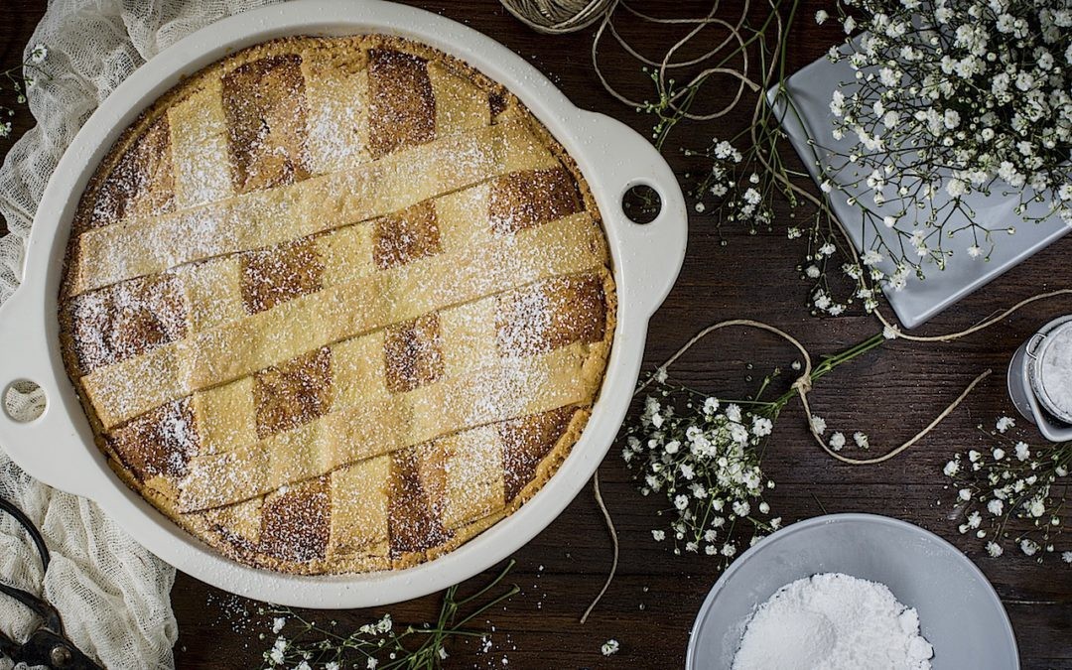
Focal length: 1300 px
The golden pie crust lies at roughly 57 cm from the camera.
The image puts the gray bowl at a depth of 62 cm.
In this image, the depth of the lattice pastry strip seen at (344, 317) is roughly 57 cm.
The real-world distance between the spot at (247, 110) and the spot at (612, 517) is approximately 26 cm.
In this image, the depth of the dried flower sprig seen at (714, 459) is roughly 63 cm.
